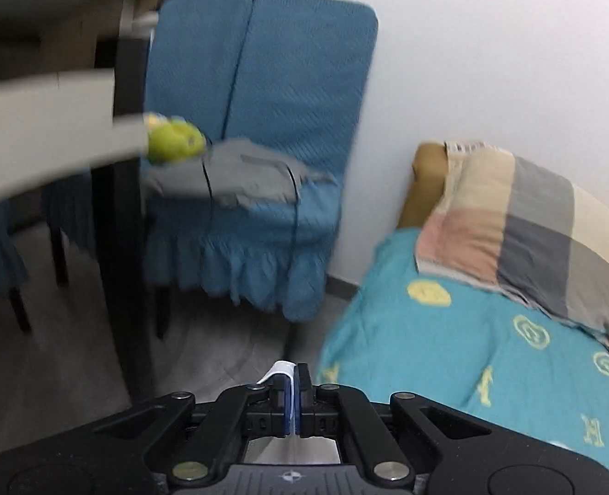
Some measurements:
Compare the depth of the surface at 251,18 and the surface at 347,214. Which is farther?
Answer: The surface at 347,214
If I'm looking through this camera, how far away is the surface at 137,91? Answer in mm. Roughly is fine.
Answer: Approximately 314 millimeters
Which of these is closer to the viewer: the surface at 348,176 or the surface at 79,224?
Answer: The surface at 79,224
